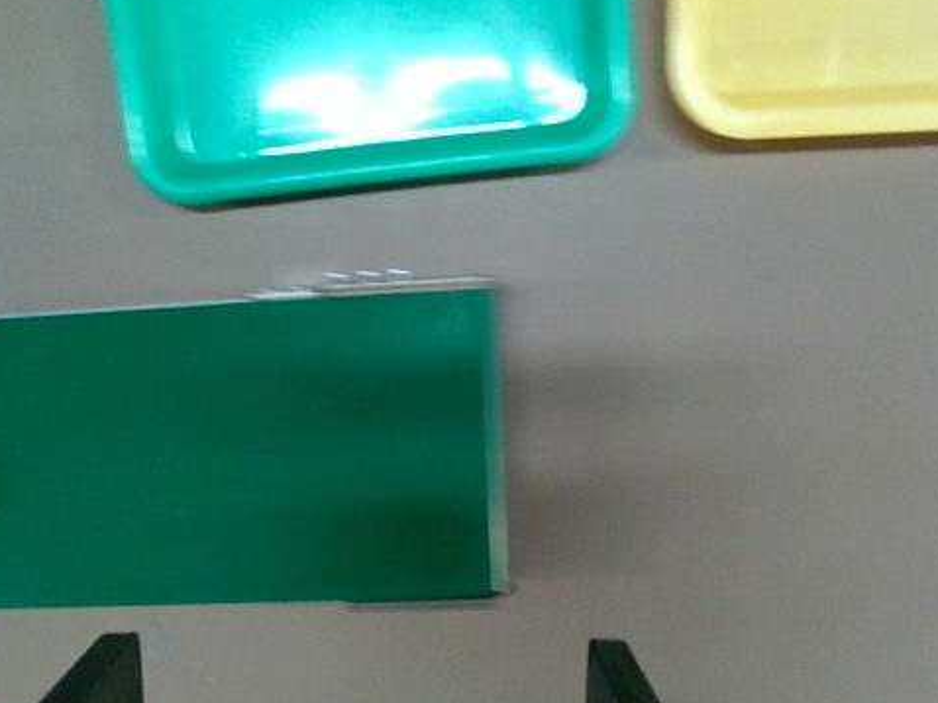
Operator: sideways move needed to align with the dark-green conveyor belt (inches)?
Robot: My estimate is 4.0 inches left.
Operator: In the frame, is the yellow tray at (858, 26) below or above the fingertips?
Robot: The yellow tray at (858, 26) appears above the fingertips in the frame.
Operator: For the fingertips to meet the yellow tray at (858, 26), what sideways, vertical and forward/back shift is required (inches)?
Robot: To get to the yellow tray: 9.1 inches right, 8.3 inches up and 9.2 inches forward.
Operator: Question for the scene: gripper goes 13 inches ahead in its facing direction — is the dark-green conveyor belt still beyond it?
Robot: no
